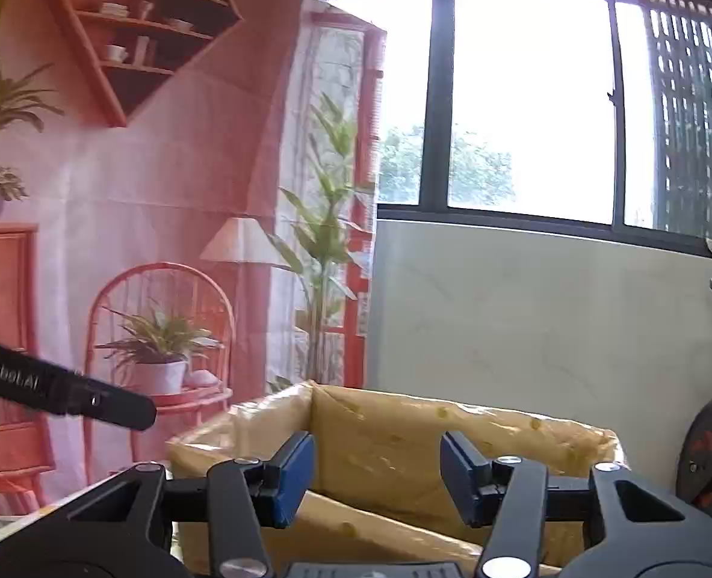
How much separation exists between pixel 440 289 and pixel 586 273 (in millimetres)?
521

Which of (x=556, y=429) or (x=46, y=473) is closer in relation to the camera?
(x=556, y=429)

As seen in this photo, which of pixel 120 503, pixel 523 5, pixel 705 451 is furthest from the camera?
pixel 523 5

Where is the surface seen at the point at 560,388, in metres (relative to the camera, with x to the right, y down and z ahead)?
(0.709, 0.336, 1.420)

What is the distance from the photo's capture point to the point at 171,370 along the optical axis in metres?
1.037

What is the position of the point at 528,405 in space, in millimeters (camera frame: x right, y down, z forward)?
(605, 403, 1458)

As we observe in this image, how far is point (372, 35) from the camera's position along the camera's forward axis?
1.378 m

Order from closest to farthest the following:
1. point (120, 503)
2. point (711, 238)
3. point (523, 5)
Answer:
1. point (120, 503)
2. point (711, 238)
3. point (523, 5)

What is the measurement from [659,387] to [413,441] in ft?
4.532

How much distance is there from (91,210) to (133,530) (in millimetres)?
1005

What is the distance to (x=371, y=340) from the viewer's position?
5.449ft

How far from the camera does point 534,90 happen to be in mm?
1563

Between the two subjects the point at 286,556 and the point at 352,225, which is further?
the point at 352,225

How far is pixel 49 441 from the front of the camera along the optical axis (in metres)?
0.813

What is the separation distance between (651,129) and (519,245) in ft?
2.578

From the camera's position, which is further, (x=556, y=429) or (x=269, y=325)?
(x=269, y=325)

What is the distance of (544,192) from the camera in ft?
5.129

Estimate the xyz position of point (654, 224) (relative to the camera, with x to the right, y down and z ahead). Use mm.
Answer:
(1131, -274, 1430)

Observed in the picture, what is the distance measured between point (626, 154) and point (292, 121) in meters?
1.241

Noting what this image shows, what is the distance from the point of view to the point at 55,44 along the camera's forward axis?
0.738 meters

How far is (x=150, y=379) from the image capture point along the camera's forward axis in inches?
39.42

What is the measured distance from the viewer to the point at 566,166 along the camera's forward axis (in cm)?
153.2

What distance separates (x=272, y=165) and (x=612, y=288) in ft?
3.811
